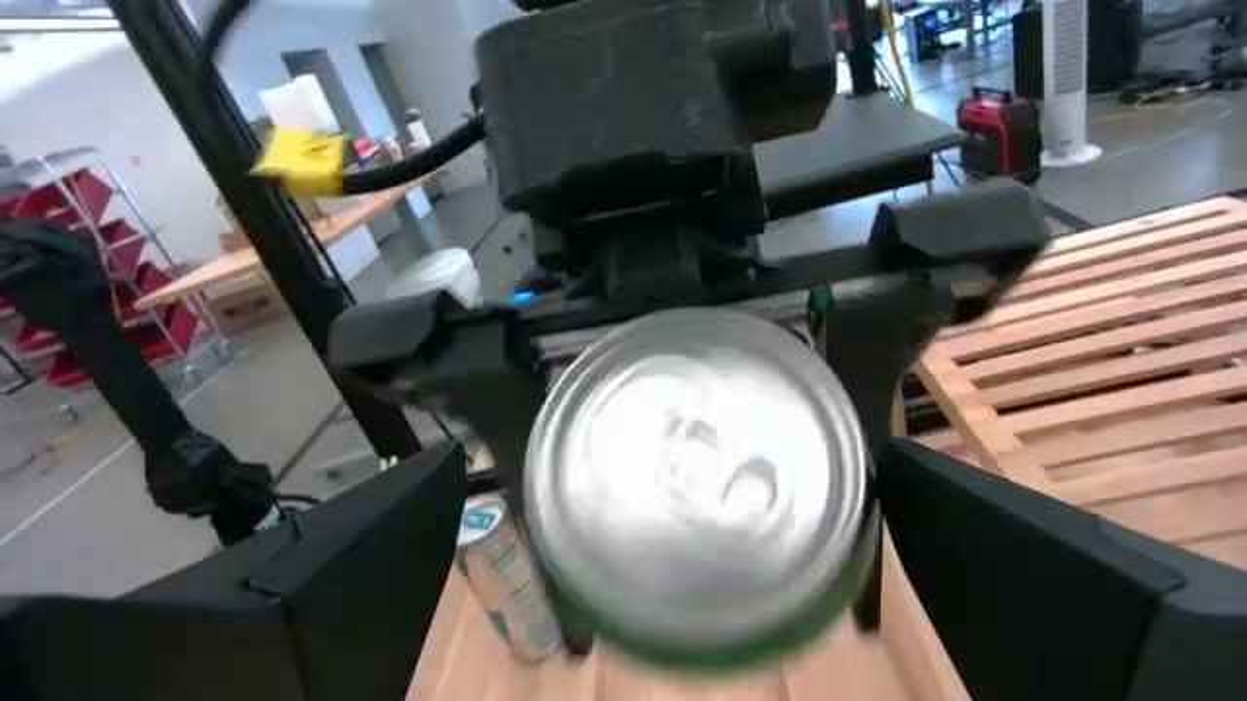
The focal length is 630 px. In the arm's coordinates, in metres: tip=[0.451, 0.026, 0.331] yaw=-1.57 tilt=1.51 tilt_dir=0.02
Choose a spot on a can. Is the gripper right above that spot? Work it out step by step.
Can: at (704, 485)
Where the gripper would land: (677, 460)
Error right in the image ~ 0.004 m
Error up in the image ~ -0.012 m
Image right, in the arm's axes = (cos(yaw), sin(yaw)) = (cos(-1.57), sin(-1.57)) = (0.001, -1.000)
Image up, in the arm's axes = (-sin(yaw), cos(yaw)) = (1.000, 0.001)
Move = error right * image right + error up * image up = 0.004 * (0.001, -1.000) + (-0.012) * (1.000, 0.001) = (-0.012, -0.004) m
Target = tip + move = (0.451, 0.026) + (-0.012, -0.004) = (0.439, 0.022) m
Length of the move = sqrt((-0.012)**2 + (-0.004)**2) = 0.013 m
Lined up (within 0.02 m)? 0.013 < 0.02, so yes
